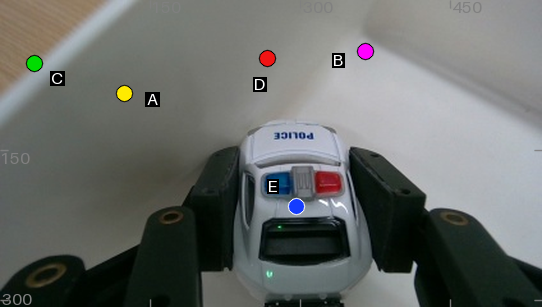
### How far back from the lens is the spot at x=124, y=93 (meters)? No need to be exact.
About 0.06 m.

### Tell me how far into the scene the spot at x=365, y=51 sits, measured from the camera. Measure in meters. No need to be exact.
0.15 m or so.

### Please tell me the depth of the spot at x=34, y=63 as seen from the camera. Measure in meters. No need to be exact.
I'd say 0.16 m.

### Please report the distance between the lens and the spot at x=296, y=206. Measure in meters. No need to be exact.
Its depth is about 0.07 m.

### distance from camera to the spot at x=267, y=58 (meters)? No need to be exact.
About 0.10 m from the camera.

